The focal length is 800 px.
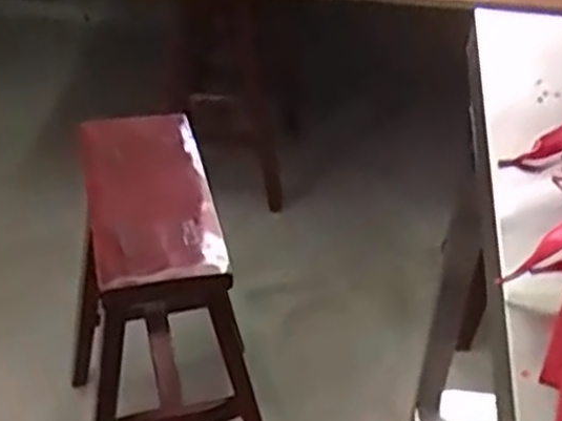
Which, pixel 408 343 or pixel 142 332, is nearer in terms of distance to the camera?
pixel 142 332

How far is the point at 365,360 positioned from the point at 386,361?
47mm

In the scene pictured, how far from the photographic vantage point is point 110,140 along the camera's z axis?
1.180 metres

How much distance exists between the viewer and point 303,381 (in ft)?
5.225

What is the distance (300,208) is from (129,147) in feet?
3.298

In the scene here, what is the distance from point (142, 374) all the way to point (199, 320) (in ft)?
0.596

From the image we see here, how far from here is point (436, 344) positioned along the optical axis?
119.9 cm

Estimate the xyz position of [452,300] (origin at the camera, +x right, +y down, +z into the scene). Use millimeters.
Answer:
(249, 132, 1142)

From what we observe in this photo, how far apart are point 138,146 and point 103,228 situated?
0.476 ft

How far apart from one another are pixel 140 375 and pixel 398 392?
52.8cm

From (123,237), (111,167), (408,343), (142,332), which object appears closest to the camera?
(123,237)

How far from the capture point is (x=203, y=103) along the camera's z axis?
1.951 meters

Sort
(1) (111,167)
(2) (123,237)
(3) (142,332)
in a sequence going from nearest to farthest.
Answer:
1. (2) (123,237)
2. (1) (111,167)
3. (3) (142,332)

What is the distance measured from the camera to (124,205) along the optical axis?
3.705ft

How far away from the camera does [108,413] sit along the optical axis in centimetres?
115.1

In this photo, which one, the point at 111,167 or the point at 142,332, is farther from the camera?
the point at 142,332

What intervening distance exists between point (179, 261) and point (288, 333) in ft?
2.535

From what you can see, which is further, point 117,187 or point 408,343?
point 408,343

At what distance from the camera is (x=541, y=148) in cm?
64.4

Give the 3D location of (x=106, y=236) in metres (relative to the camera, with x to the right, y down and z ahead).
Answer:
(-0.238, 0.037, 1.107)

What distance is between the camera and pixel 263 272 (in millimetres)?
1773

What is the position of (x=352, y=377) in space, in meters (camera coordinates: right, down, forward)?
(0.151, 0.353, 1.659)

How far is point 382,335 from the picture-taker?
5.818 feet
